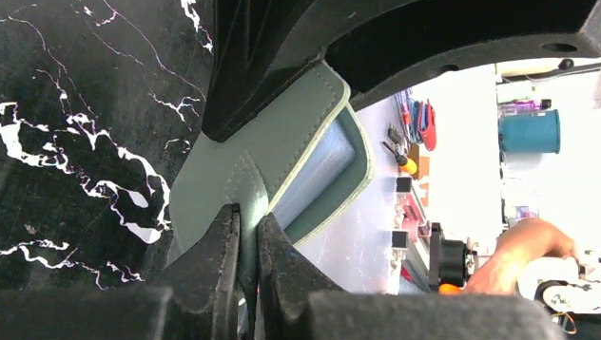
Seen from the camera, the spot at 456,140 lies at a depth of 250.1 cm.
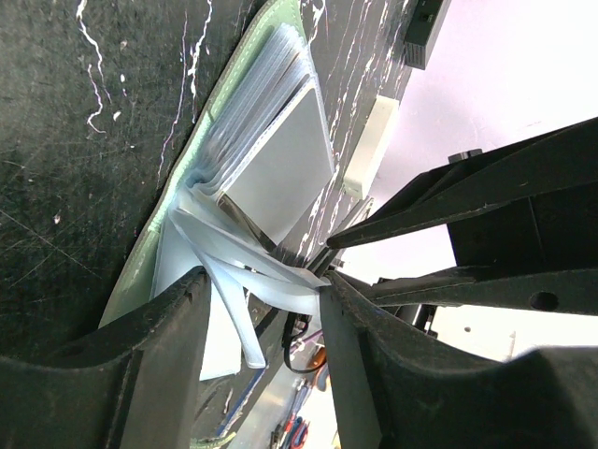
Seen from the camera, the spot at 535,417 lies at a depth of 3.5 cm.
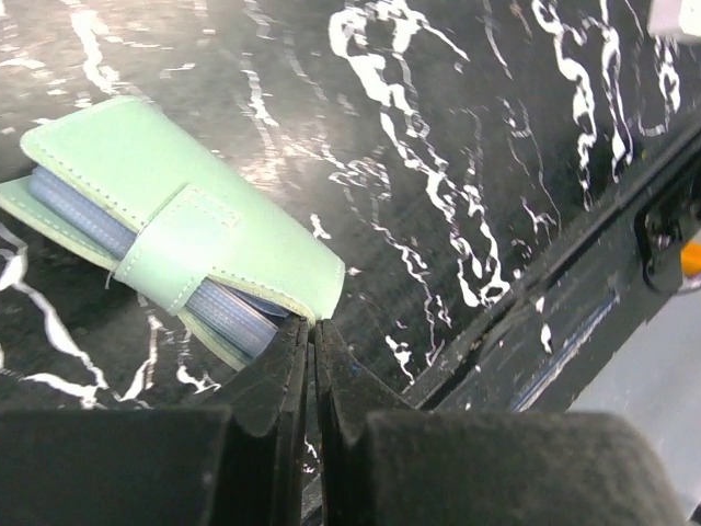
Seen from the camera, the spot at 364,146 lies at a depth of 25.7 cm.
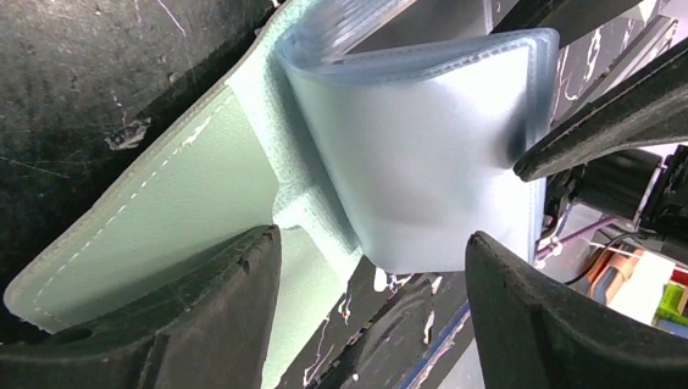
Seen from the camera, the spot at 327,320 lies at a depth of 20.9 cm.
